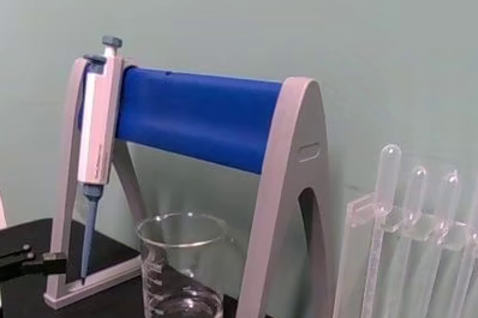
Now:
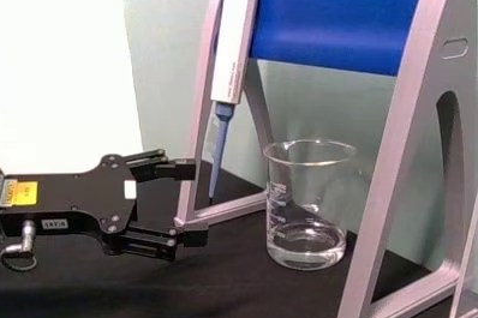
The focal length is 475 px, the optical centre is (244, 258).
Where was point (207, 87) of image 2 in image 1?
[73, 164]
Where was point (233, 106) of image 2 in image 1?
[102, 186]
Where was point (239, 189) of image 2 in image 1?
[112, 253]
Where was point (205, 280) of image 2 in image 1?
out of view
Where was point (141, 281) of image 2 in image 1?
out of view
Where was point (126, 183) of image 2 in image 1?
out of view
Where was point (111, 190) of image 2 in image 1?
out of view
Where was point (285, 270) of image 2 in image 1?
out of view
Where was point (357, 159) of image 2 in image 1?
[228, 231]
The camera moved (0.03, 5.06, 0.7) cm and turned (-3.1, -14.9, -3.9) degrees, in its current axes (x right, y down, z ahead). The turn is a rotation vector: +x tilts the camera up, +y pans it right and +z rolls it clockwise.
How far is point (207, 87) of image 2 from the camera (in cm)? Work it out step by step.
Match in image 1: (73, 164)
Lens distortion: small
Corrected for the turn = (73, 164) rotated by (3.1, 14.9, 3.9) degrees = (209, 136)
Parallax in y = 136 - 87 = 49 px
Pixels from centre = 136 - 258 = -122 px
Depth = (focal length * move down - pixels from centre * move ahead) / parallax = (475 * 5.06 - (-122) * 0.7) / 49 = (2403.5 - (-85.4)) / 49 = 2488.9 / 49 = 50.8 cm
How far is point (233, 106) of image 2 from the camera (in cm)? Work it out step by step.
Match in image 1: (102, 186)
Lens distortion: small
Corrected for the turn = (102, 186) rotated by (3.1, 14.9, 3.9) degrees = (235, 158)
Parallax in y = 158 - 106 = 52 px
Pixels from centre = 158 - 258 = -100 px
Depth = (focal length * move down - pixels from centre * move ahead) / parallax = (475 * 5.06 - (-100) * 0.7) / 52 = (2403.5 - (-70)) / 52 = 2473.5 / 52 = 47.6 cm
